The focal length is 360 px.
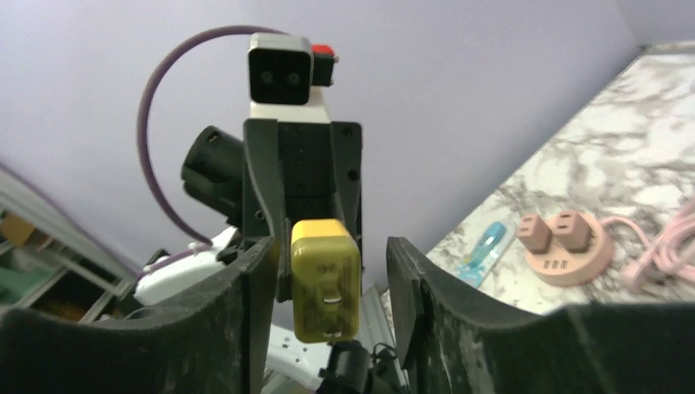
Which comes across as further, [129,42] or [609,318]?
[129,42]

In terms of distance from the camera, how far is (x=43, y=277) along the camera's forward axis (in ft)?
6.840

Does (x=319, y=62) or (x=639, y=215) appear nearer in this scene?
(x=319, y=62)

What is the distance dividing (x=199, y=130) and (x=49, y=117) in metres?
0.261

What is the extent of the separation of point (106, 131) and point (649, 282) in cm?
86.5

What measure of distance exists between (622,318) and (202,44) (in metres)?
0.714

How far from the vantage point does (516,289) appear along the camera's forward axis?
54.3 centimetres

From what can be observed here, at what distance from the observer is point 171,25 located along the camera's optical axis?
1.985ft

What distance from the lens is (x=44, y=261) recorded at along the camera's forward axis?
7.025 ft

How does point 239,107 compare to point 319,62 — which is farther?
point 239,107

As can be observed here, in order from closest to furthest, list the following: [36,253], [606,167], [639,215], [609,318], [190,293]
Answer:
[609,318]
[190,293]
[639,215]
[606,167]
[36,253]

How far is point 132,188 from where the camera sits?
2.283 ft

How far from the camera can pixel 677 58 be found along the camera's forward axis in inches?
23.56

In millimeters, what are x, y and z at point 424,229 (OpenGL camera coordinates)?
(168, -67, -801)

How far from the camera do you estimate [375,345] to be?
2.265ft

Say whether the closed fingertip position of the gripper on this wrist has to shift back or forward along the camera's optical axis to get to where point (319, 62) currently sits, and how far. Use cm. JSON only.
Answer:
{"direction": "forward", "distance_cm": 10.1}

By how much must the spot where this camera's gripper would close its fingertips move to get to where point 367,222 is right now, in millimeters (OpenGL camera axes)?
(45, -33, -631)

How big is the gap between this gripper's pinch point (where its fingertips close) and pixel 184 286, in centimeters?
34.7

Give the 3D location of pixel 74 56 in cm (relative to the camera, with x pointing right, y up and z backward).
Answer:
(-47.5, 24.7, -60.6)

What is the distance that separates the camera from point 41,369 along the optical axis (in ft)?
0.115

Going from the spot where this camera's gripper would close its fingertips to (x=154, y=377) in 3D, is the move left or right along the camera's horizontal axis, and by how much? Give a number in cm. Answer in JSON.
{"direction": "left", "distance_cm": 2.4}

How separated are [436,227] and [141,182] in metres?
0.622

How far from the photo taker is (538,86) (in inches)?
28.24

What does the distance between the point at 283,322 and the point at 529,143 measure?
27.17 inches

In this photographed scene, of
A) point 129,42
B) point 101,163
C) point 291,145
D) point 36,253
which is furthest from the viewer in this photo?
point 36,253

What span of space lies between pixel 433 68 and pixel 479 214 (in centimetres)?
30.4

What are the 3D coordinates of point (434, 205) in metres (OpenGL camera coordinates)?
(0.186, -0.014, -0.783)
